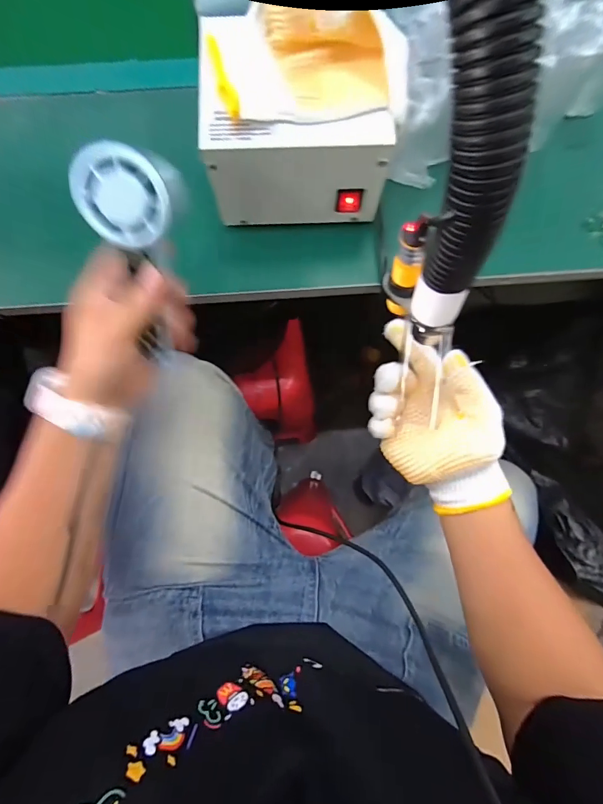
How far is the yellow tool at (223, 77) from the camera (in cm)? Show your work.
Edges: (206, 35), (239, 120)
Physical size parallel to the image plane ≈ 7.3 cm
Apparent size = sqrt((239 - 206)^2 + (120 - 35)^2) = 91 px
Focal length ≈ 390 px
Depth = focal length * physical size / apparent size = 390 * 7.3 / 91 = 31.3 cm
